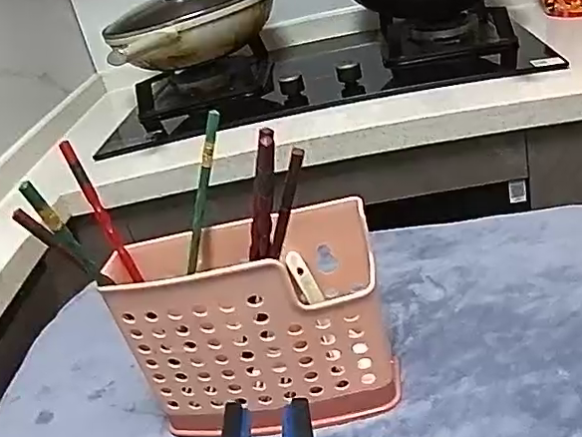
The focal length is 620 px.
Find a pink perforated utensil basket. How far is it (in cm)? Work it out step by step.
Location: (216, 336)
Opposite edges: (132, 354), (380, 302)
Size in pixels = √((380 - 132)² + (354 - 302)²) = 253 px
Actual size ≈ 18.2 cm
Depth = focal length × actual size / size in pixels = 620 × 18.2 / 253 = 44.6 cm
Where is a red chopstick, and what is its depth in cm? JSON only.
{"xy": [101, 215], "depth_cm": 45.5}
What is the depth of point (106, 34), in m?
1.025
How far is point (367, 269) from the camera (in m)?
0.427
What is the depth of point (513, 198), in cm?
83.3
